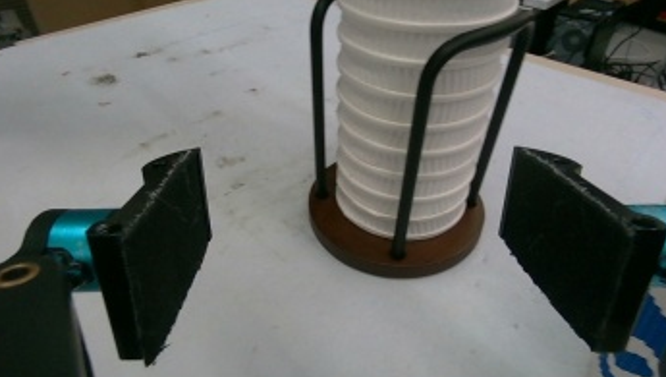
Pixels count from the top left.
Give the depth of the spot at <585, 221> relative to the camera.
That's 3.3 inches.
Give the depth of the spot at <570, 198> relative to the camera.
That's 3.4 inches.
Give the depth of the spot at <305, 374> relative to the camera.
That's 7.2 inches.
